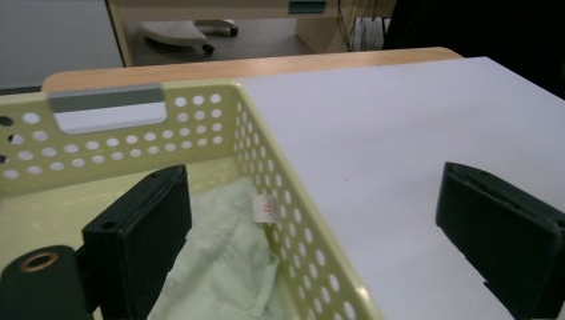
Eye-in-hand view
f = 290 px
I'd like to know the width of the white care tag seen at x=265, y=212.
Close to 0.018 metres.
